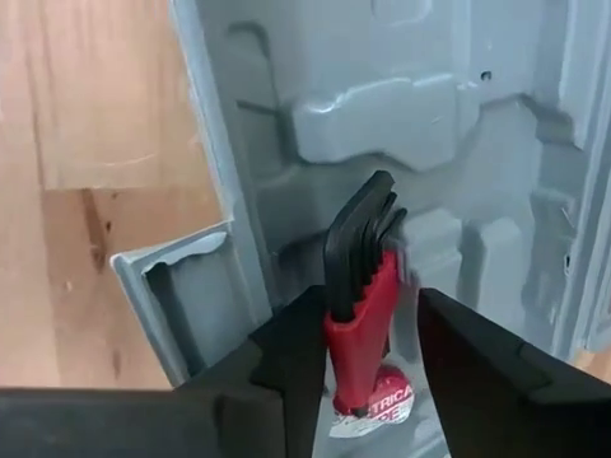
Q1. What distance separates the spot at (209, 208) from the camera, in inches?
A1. 4

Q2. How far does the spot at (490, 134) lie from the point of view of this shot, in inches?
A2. 4

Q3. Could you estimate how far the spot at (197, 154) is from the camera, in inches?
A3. 4

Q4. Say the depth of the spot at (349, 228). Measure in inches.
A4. 3

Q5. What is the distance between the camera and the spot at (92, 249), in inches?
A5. 4

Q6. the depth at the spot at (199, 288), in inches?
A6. 3

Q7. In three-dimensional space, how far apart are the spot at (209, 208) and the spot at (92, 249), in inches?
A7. 1

